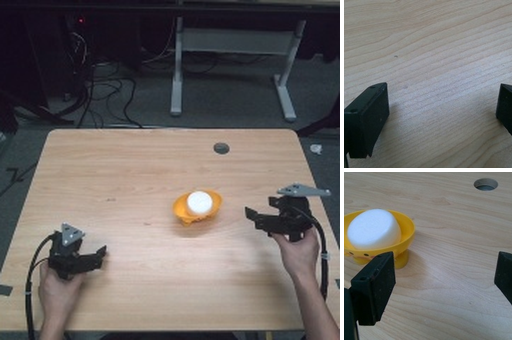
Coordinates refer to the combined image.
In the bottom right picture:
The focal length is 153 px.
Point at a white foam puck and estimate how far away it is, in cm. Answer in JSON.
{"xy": [373, 229], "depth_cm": 18.5}
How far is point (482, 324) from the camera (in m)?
0.170
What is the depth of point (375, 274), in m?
0.074
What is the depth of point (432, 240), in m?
0.250
